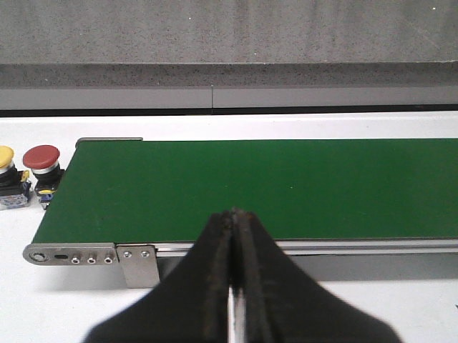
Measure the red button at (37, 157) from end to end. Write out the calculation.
Actual span ≈ 3.8 cm
Opposite edges: (23, 157), (58, 157)
Apparent span = 58 − 23 = 35 px
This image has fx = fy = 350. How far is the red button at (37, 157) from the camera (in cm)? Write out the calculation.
Depth = focal length × actual span / apparent span = 350 × 3.8 / 35 = 38.0 cm
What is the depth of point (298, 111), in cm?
61.3
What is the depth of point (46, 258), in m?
0.32
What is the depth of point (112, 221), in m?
0.33
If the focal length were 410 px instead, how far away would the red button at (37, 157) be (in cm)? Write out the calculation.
Depth = focal length × actual span / apparent span = 410 × 3.8 / 35 = 44.5 cm
